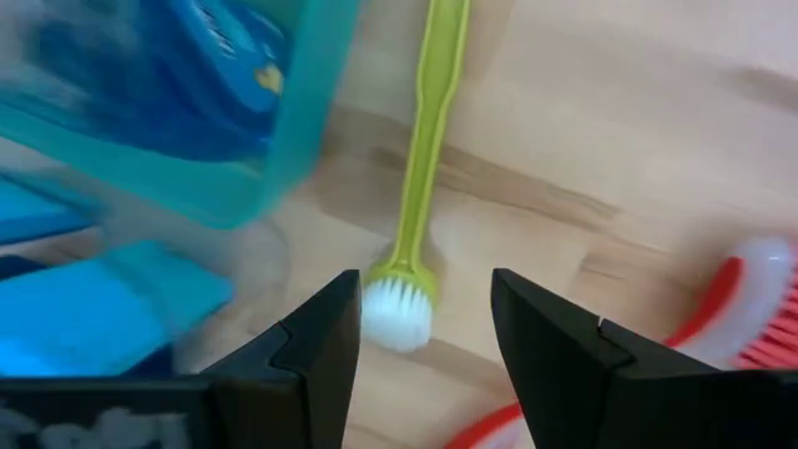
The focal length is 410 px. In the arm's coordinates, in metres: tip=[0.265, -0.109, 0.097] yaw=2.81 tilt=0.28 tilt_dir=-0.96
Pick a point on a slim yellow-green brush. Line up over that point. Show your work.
Slim yellow-green brush: pixel (418, 187)
Where the gripper would land: (464, 219)
Offset right in the image ≈ -0.021 m
Offset up in the image ≈ 0.017 m
Image right, in the arm's axes = (cos(yaw), sin(yaw)) = (cos(2.81), sin(2.81)) = (-0.946, 0.326)
Image up, in the arm's axes = (-sin(yaw), cos(yaw)) = (-0.326, -0.946)
Move = offset right · image right + offset up · image up = -0.021 · (-0.946, 0.326) + 0.017 · (-0.326, -0.946) = (0.014, -0.023) m
Target = tip + move = (0.265, -0.109) + (0.014, -0.023) = (0.279, -0.132) m
Length of the move = √(0.014² + (-0.023)²) = 0.027 m
Already lined up (within 0.02 m)? 0.027 ≥ 0.02, so no
